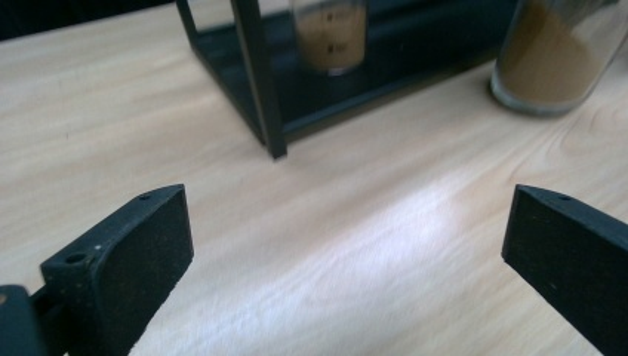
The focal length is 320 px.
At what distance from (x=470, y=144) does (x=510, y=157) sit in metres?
0.015

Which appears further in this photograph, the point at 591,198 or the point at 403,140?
the point at 403,140

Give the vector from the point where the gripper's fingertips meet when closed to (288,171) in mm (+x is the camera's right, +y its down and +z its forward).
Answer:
(-19, -10, 10)

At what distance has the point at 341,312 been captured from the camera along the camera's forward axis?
0.269ft

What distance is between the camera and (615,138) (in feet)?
0.405

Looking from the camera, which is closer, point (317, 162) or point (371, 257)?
point (371, 257)

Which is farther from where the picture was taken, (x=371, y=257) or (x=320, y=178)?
(x=320, y=178)

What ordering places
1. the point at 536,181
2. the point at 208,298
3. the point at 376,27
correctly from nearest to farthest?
the point at 208,298, the point at 536,181, the point at 376,27

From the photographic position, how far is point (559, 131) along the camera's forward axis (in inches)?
5.10

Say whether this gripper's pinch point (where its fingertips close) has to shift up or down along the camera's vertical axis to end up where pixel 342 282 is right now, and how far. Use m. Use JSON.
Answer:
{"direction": "down", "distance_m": 0.021}

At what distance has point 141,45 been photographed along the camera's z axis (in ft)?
0.800

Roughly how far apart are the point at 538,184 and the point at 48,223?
6.75 inches

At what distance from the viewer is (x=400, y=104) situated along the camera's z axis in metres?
0.153

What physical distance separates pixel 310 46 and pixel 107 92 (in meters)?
0.124

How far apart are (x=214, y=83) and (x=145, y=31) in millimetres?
137

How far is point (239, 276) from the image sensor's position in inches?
3.61

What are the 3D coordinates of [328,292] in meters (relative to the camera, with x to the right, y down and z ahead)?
(0.004, 0.031, 0.086)

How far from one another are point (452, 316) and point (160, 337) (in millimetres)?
73

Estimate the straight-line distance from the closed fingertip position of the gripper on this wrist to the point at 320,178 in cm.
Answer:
1.2

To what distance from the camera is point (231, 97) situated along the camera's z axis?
154 mm

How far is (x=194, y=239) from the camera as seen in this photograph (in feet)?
0.336

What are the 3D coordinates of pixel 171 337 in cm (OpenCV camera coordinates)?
(-3.6, 4.0, 8.0)

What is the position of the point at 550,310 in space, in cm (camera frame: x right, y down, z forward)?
(5.8, 3.2, 7.8)

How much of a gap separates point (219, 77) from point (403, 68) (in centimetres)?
9.4

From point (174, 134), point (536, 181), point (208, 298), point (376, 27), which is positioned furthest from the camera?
point (376, 27)

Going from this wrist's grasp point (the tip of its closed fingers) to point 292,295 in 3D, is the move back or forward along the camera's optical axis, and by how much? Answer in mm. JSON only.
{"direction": "back", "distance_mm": 27}

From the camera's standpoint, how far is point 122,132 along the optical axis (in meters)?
0.153
